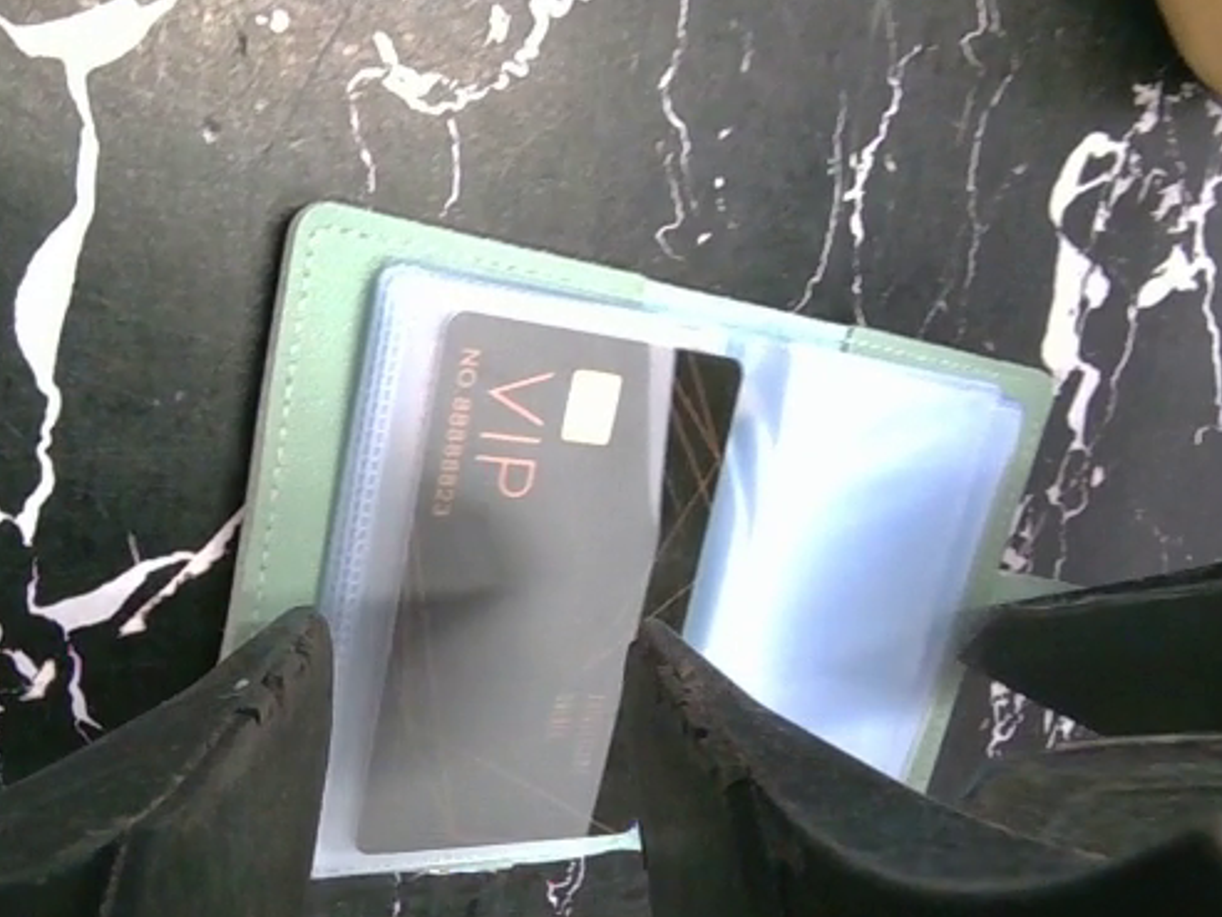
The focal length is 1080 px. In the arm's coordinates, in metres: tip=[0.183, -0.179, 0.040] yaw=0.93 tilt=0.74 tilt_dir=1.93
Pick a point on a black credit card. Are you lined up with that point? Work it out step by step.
Black credit card: pixel (510, 478)
Spot straight below the gripper: (421, 599)
Gap right in the image ≈ 0.015 m
Gap up in the image ≈ 0.017 m
Image right, in the arm's axes = (cos(yaw), sin(yaw)) = (cos(0.93), sin(0.93)) = (0.598, 0.802)
Image up, in the arm's axes = (-sin(yaw), cos(yaw)) = (-0.802, 0.598)
Move = gap right * image right + gap up * image up = 0.015 * (0.598, 0.802) + 0.017 * (-0.802, 0.598) = (-0.005, 0.022) m
Target = tip + move = (0.183, -0.179) + (-0.005, 0.022) = (0.178, -0.157) m
Distance to move = sqrt((-0.005)^2 + 0.022^2) = 0.023 m
Lined up (within 0.02 m)? 0.023 >= 0.02, so no
